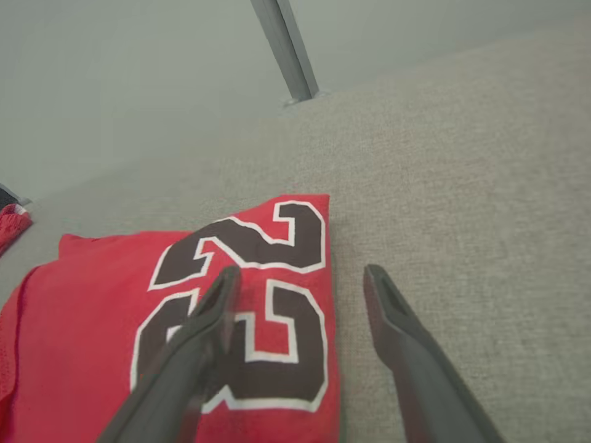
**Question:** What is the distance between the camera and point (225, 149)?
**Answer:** ~0.295 m

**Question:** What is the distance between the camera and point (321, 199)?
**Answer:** ~0.143 m

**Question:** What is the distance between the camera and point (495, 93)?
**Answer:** ~0.203 m

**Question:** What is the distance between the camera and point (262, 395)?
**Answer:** ~0.083 m

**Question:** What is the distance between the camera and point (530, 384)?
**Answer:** ~0.093 m

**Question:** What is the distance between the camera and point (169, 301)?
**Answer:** ~0.114 m

